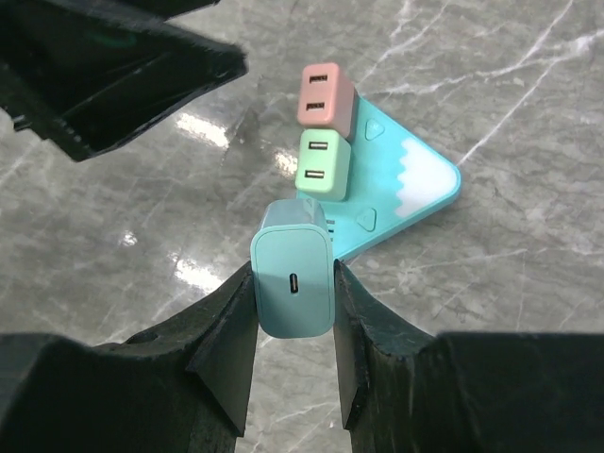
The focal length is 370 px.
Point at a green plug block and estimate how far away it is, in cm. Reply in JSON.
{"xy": [324, 159], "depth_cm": 22.9}
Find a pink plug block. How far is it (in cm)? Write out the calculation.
Location: (327, 94)
Endpoints: (324, 128), (332, 63)
Span in pixels = sqrt((332 - 324)**2 + (128 - 63)**2) = 65 px
Real span ~ 4.1 cm
Distance = focal length * real span / span in pixels = 370 * 4.1 / 65 = 23.3 cm
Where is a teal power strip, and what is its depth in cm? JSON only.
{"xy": [401, 181], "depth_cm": 25.8}
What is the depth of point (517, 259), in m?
0.288
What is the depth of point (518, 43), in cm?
29.7
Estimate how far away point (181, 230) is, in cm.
32.2
